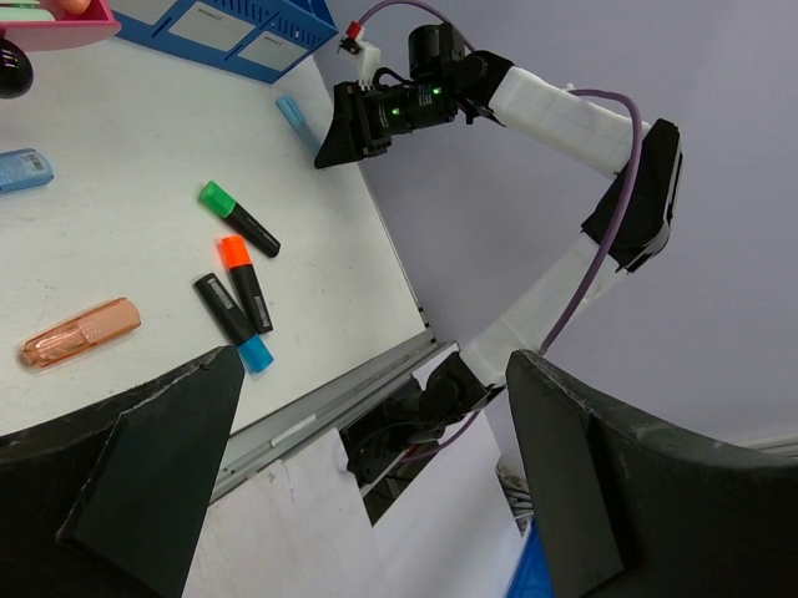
Moving straight along its axis, the tool tip reaches the level of the green-capped black marker at (215,196) after 32.0 cm.
Laterally, the green-capped black marker at (215,196) lies away from the gripper tips by 17.6 cm to the left.
Depth-wise, along the approach, the black knob at (23,67) lies in front of the fingers by 18.1 cm.
Relative to the jaws, the side-to-side position of the black knob at (23,67) is 19.4 cm to the left.
